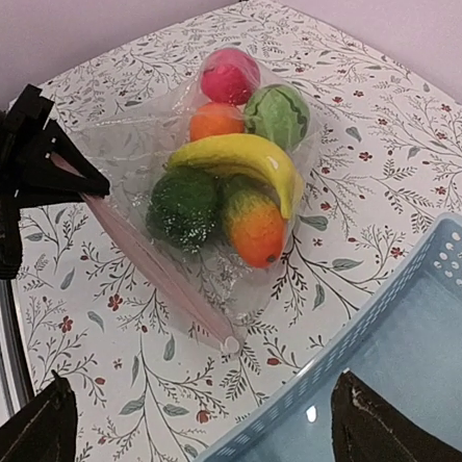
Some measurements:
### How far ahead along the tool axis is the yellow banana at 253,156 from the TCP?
approx. 0.280 meters

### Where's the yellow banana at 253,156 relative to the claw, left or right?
right

